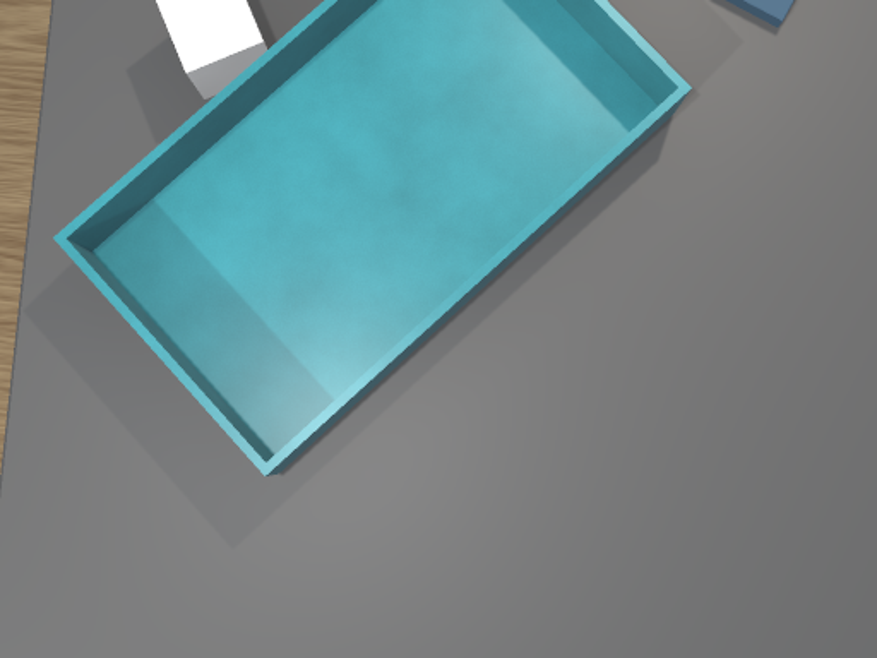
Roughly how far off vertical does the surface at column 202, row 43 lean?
90 degrees.
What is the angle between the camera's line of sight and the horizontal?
84 degrees.
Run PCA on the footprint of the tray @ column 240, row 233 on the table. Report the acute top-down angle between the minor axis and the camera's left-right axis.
51 degrees.
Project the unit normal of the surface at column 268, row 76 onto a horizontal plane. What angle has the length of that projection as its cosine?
0 degrees.
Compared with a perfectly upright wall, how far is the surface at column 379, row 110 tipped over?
90 degrees.
